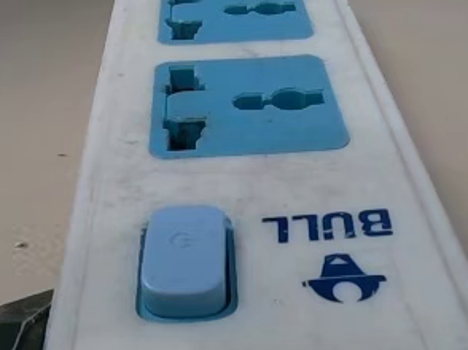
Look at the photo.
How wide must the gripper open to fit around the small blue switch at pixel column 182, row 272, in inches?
Roughly 0.4 in.

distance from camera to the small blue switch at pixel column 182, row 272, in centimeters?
7.7 cm, roughly.

